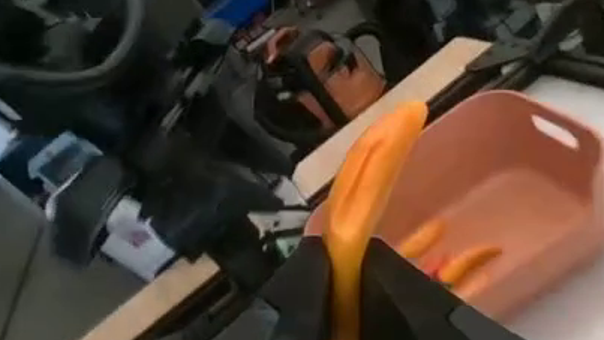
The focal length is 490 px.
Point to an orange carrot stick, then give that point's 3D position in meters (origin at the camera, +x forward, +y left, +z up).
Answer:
[366,183], at (0.102, -0.013, -0.003)

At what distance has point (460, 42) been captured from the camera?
2.157 feet

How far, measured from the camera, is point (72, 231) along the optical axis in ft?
0.732

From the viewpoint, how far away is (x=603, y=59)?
451 millimetres

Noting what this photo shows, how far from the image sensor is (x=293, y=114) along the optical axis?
6.950ft

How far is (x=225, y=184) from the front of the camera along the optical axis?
275 mm

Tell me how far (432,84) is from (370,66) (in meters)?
1.499

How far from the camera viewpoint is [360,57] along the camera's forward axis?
2029 millimetres

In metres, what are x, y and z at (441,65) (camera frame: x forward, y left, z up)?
(0.643, -0.183, 0.138)

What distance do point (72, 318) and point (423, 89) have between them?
8.204 ft

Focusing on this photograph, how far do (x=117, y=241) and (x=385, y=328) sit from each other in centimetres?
228.3

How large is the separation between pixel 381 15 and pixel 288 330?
2294 mm

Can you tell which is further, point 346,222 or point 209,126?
point 209,126

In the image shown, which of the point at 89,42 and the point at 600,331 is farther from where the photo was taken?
the point at 600,331

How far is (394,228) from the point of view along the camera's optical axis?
0.438 metres

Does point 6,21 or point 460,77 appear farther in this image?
point 460,77

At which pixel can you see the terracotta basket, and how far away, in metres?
(523, 198), 0.400 metres

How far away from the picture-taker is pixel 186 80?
0.297 meters

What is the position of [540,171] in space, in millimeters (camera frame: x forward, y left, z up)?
(403, -197, -1)
